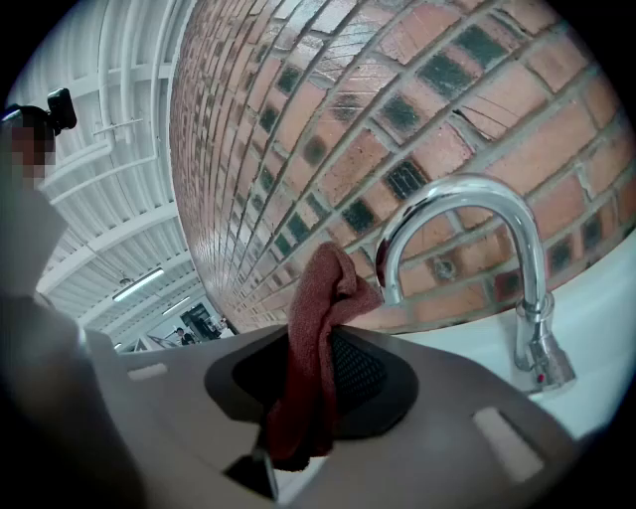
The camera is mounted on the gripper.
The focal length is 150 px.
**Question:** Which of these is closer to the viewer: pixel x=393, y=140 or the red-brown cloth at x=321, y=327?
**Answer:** red-brown cloth at x=321, y=327

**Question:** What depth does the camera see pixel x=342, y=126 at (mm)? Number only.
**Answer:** 159

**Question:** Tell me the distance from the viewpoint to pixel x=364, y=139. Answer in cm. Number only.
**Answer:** 15.4

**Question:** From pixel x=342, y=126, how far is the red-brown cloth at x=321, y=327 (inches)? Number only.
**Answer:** 8.8

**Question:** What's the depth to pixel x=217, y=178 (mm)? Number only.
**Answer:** 418

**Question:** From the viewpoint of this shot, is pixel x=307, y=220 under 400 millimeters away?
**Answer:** yes

